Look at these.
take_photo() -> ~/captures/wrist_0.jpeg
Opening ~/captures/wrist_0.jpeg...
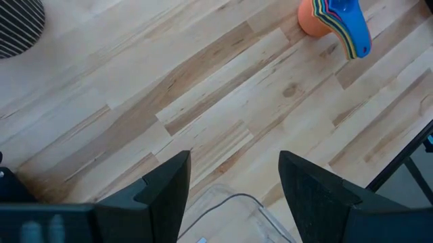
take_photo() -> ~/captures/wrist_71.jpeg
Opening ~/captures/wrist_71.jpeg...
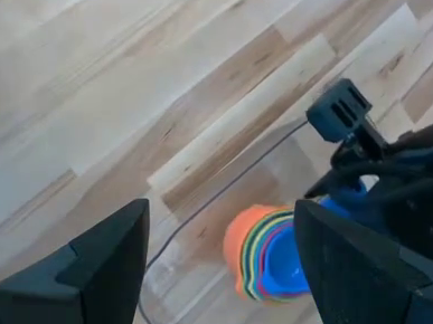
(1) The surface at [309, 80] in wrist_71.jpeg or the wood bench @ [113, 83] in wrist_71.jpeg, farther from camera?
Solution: the surface at [309, 80] in wrist_71.jpeg
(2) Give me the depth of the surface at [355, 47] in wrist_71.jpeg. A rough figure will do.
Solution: 18 inches
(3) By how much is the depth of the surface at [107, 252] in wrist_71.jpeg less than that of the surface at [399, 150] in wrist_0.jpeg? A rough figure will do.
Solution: 15 inches
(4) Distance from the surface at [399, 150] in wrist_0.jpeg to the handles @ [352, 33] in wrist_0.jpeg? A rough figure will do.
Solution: 11 inches
